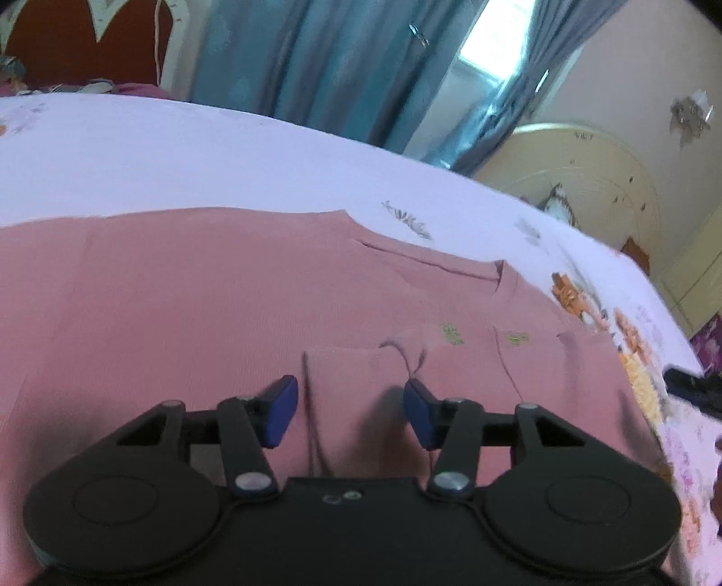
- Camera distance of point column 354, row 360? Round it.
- 17 centimetres
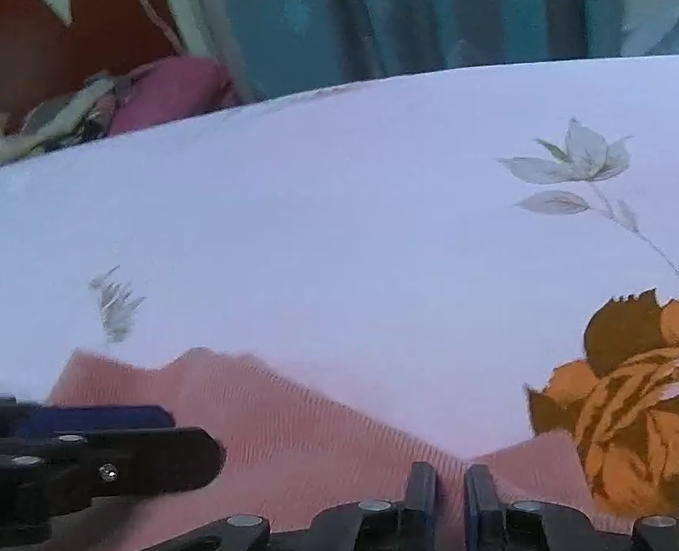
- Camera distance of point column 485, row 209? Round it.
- 25 centimetres
